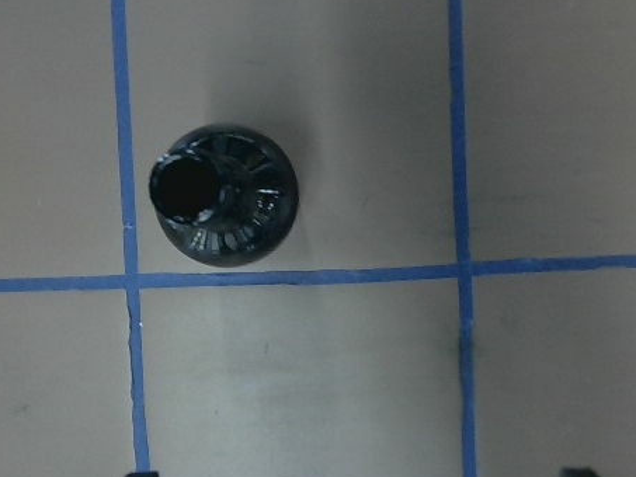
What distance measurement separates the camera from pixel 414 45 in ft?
1.537

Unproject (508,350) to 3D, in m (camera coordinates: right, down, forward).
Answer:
(0.140, 0.082, 0.479)

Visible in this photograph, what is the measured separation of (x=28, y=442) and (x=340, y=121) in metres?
0.329

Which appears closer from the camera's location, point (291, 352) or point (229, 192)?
point (229, 192)

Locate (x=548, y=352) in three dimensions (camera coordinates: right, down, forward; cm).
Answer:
(16.9, 8.4, 48.0)

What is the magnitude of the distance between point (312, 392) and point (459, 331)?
117mm

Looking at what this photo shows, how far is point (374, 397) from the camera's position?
47.8cm

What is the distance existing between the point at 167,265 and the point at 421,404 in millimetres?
213

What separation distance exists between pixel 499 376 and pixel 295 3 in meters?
0.309

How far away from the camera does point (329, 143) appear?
1.542ft

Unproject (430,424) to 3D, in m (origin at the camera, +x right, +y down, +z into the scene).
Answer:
(0.083, 0.138, 0.480)

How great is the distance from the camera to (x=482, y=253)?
1.560 feet

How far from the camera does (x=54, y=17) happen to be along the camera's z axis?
0.462 meters

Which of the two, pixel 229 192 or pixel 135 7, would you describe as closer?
pixel 229 192

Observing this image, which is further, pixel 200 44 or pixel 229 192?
pixel 200 44

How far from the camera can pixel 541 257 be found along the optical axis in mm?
477

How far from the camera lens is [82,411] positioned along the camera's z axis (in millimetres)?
474

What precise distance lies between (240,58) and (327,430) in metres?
0.278

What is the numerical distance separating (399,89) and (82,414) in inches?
13.08

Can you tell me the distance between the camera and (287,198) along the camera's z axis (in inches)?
12.71

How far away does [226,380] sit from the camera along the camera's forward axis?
0.475m
